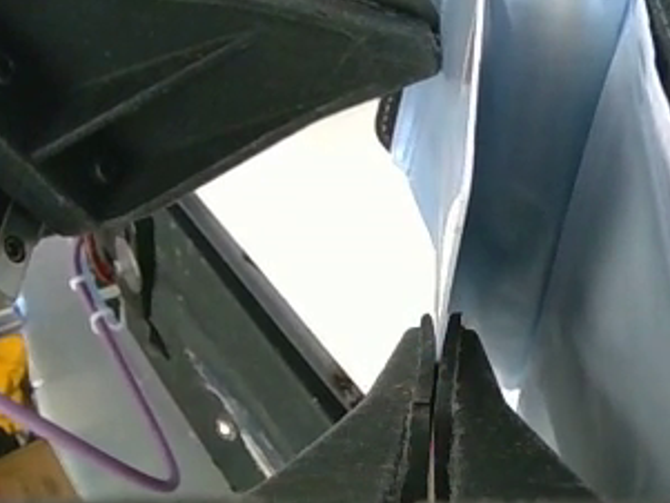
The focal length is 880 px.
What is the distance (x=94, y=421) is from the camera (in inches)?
29.07

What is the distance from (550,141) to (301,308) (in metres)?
0.17

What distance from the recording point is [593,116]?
0.14 metres

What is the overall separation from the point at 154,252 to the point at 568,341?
1.036 feet

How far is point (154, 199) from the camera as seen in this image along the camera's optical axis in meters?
0.19

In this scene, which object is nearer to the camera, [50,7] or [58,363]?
[50,7]

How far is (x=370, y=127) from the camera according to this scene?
0.750 feet

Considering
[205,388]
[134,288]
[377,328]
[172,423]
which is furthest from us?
[172,423]

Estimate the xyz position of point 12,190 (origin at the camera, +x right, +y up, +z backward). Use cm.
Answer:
(-6.0, 1.2, -17.7)

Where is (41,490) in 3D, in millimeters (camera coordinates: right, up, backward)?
(-770, -636, -2489)

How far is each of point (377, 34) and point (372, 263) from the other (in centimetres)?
9.5

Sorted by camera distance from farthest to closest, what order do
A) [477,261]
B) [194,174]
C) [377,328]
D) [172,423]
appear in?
[172,423] → [377,328] → [194,174] → [477,261]

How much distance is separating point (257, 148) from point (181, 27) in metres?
0.03

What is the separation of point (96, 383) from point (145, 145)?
52.0 cm

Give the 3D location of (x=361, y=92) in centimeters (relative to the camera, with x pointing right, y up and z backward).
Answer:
(0.6, 3.2, -17.9)

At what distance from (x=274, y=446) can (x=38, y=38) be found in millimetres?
244

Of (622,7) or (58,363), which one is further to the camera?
(58,363)

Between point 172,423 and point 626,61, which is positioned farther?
point 172,423

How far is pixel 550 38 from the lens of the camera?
131mm

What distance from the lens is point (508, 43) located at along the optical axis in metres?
0.13

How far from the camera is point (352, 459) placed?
0.299 feet

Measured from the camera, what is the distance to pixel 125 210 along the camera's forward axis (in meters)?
0.19

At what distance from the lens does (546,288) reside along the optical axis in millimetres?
154
